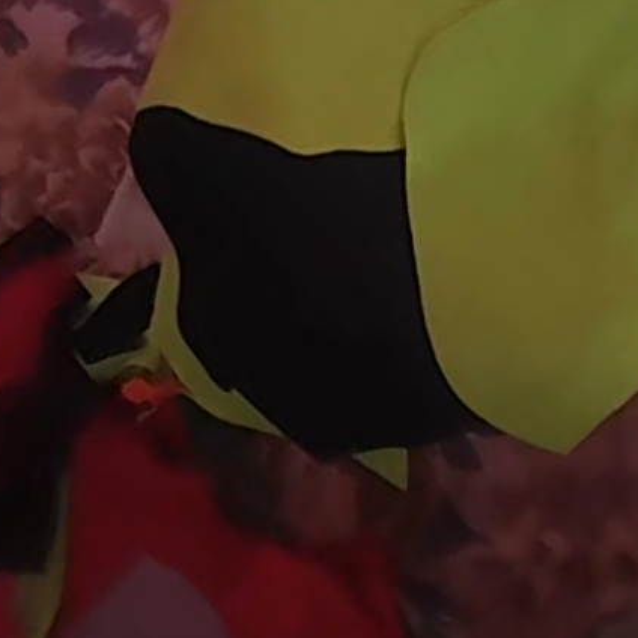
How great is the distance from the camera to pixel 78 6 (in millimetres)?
766

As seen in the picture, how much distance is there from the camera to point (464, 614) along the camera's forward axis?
0.568 m

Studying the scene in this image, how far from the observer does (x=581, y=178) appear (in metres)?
0.357

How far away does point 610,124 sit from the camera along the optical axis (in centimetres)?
36.1

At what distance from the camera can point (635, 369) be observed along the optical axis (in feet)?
1.068

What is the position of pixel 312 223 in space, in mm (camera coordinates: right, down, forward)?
(-1, -34, 365)

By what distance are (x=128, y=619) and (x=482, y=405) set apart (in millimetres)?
263

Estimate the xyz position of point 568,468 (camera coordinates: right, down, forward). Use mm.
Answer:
(153, 92, 591)

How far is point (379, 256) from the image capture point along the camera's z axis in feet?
1.180

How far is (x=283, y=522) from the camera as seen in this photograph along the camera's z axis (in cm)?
59.2

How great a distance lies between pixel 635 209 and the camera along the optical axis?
34.7cm

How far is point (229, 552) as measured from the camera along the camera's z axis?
528mm

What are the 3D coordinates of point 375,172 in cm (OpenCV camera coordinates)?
(2.2, -5.4, 37.3)
